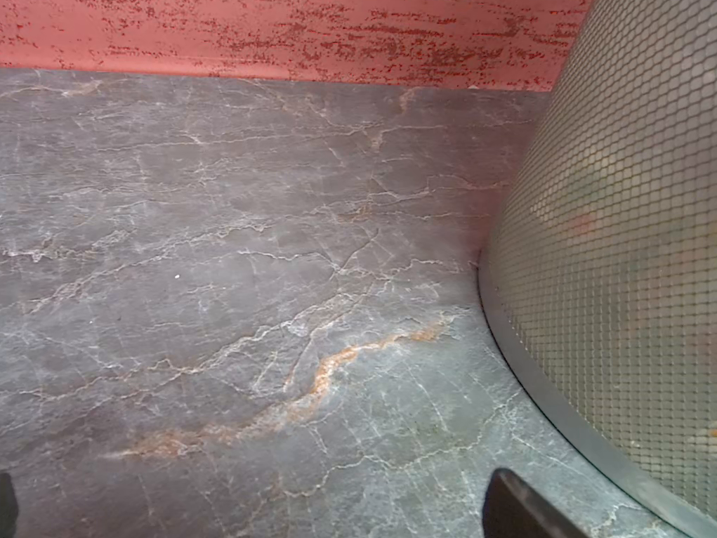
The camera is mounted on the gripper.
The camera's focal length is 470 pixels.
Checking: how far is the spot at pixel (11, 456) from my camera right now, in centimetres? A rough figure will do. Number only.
17
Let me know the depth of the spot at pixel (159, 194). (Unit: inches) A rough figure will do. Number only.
11
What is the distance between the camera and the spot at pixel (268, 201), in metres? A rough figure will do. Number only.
0.30
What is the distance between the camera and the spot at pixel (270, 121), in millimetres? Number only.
360
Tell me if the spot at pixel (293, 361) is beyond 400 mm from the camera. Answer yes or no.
No
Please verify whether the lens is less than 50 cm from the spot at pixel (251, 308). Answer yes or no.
Yes
